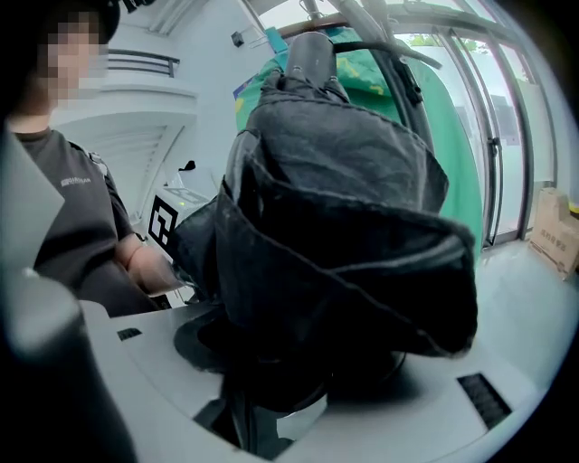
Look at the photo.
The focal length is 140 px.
What is the Euclidean distance between the spot at pixel column 204, row 178 and the spot at pixel column 208, row 181 in cm? Roughly is fine.
=> 6 centimeters
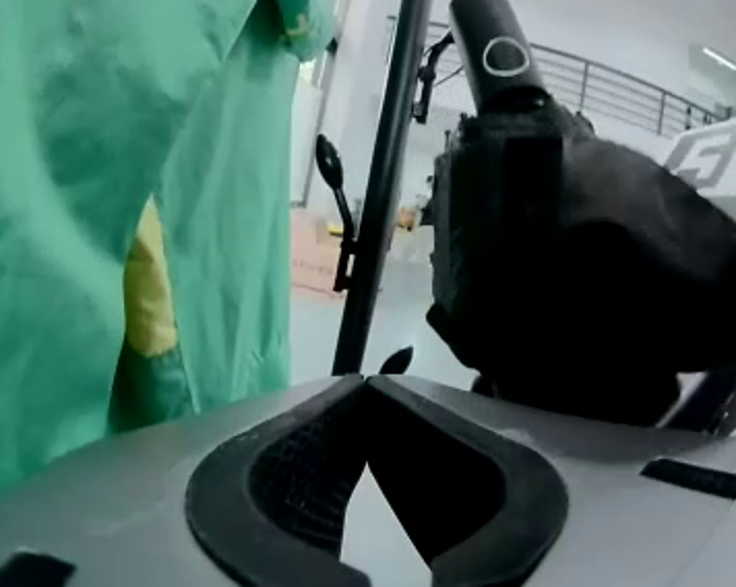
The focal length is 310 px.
What is the Euclidean distance between the post @ column 391, row 129 and the spot at pixel column 325, row 27 in cm? Roughly is fine.
=> 15 centimeters
